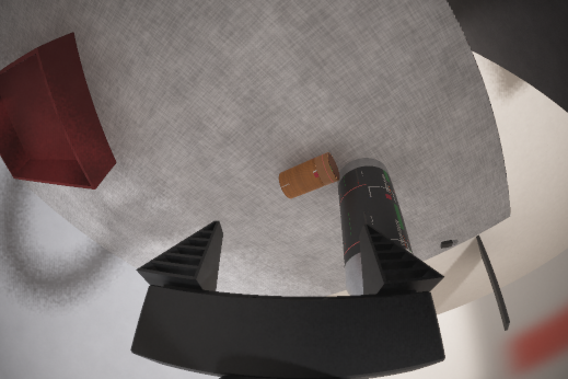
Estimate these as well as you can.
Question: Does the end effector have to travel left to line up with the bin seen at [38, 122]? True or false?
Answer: true

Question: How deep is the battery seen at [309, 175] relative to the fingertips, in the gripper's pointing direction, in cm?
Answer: 10.7 centimeters

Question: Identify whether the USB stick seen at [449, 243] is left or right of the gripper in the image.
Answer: right

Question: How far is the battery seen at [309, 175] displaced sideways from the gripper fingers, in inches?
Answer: right 0.7 inches

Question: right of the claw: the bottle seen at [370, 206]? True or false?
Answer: true

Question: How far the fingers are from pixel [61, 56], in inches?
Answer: 12.1 inches

